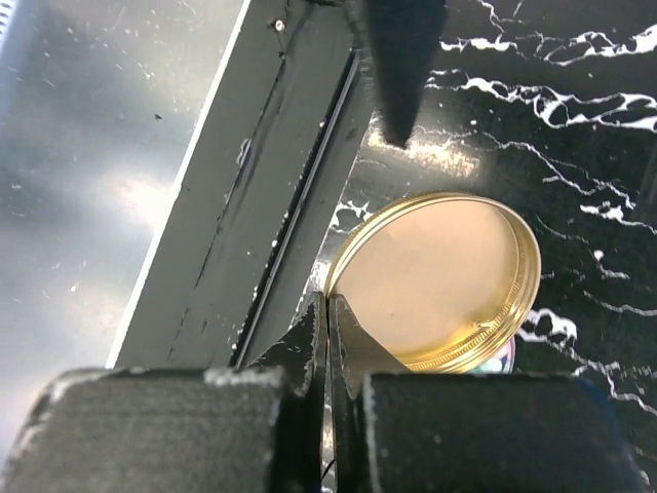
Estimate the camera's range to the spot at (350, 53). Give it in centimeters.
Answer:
35.4
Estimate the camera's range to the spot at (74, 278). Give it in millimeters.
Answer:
430
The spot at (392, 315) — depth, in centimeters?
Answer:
16.5
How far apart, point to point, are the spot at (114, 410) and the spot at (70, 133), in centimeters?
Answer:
52.4
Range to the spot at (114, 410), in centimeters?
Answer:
3.2
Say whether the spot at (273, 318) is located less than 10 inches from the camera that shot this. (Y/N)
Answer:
N.
